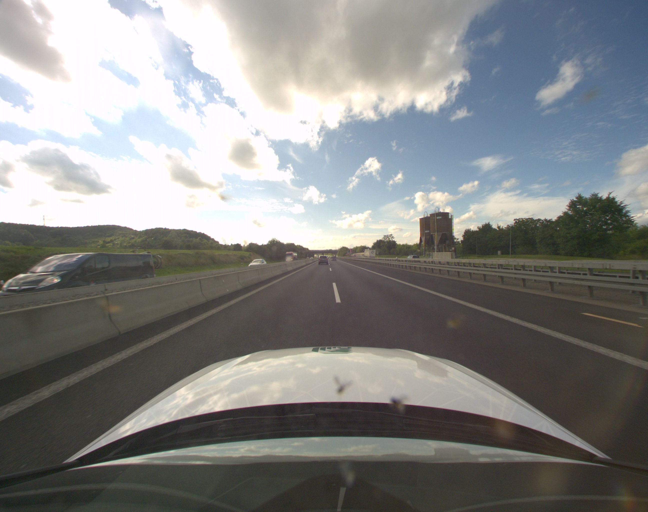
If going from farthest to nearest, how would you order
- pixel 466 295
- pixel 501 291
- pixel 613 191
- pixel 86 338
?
pixel 613 191 > pixel 501 291 > pixel 466 295 > pixel 86 338

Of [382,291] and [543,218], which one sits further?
[543,218]

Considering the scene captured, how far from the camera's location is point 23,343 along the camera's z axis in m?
3.48

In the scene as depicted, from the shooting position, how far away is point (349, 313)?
6.43 metres

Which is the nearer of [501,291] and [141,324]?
[141,324]

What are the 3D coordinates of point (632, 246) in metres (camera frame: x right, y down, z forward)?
(70.11, -1.78, 55.93)

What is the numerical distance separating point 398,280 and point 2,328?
1442 cm

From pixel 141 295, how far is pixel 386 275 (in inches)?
596

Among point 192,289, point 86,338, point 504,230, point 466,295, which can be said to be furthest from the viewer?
point 504,230

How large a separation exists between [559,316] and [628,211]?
56217 mm

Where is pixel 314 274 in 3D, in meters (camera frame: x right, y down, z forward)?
(-1.17, 1.67, 20.69)

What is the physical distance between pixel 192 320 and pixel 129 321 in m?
1.20

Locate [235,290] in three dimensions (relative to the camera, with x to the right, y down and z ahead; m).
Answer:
(-4.22, 1.59, 11.03)

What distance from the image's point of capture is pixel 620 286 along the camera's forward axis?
683cm

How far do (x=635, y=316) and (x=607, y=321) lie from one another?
976 mm

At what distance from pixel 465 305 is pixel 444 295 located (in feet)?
6.16

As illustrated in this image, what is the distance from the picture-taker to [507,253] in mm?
72362

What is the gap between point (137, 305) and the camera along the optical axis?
5.61 m

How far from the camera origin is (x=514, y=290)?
9.83m

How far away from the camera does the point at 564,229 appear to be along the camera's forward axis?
162ft

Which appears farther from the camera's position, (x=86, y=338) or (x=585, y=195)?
(x=585, y=195)

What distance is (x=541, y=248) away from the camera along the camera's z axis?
183ft

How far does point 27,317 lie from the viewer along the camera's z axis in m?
3.57
